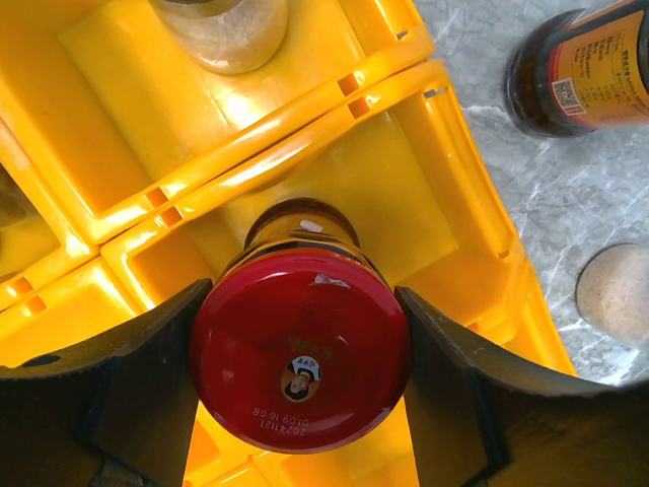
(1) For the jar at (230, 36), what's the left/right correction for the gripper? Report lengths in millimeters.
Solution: 35 mm left
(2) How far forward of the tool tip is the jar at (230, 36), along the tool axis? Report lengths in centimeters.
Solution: 9.6 cm
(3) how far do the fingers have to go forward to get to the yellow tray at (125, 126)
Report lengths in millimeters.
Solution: 111 mm
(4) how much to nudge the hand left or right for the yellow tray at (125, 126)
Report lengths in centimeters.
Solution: 10.7 cm left
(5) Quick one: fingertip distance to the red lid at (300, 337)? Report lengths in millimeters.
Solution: 44 mm
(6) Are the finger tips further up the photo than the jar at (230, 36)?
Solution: no
